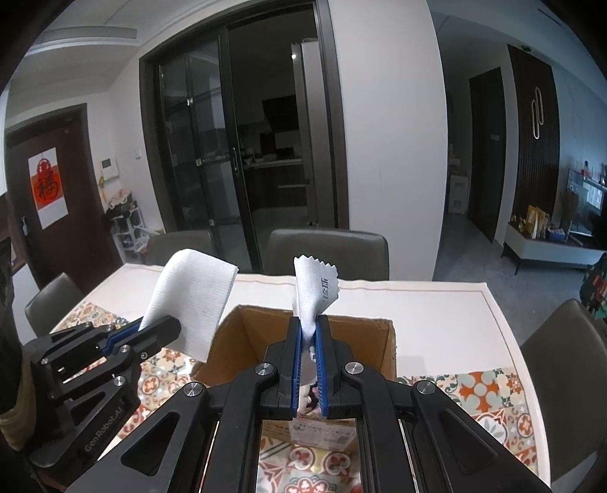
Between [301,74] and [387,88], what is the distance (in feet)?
2.00

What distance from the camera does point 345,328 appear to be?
307mm

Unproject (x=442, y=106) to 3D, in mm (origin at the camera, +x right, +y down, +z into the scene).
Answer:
(731, -838, 900)

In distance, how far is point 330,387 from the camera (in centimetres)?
7.0

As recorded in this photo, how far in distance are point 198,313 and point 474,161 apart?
3.61 m

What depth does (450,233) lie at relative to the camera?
2.45 metres

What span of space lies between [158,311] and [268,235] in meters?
2.62

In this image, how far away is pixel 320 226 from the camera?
5.440 ft

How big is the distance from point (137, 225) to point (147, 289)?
4.899 feet

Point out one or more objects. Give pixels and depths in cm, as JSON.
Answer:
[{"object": "box", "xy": [379, 342], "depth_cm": 30.4}]

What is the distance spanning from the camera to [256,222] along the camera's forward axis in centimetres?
313.3

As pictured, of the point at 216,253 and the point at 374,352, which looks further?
the point at 216,253

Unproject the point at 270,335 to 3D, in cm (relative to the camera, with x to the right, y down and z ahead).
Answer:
(-5.8, 11.9, 35.8)

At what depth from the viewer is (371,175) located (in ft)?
4.00

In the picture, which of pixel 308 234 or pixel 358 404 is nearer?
pixel 358 404

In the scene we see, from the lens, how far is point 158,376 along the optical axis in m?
0.38

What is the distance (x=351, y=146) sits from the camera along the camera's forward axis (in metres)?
1.16

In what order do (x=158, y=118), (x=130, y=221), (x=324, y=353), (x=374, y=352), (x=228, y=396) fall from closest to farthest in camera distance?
(x=228, y=396) < (x=324, y=353) < (x=374, y=352) < (x=158, y=118) < (x=130, y=221)
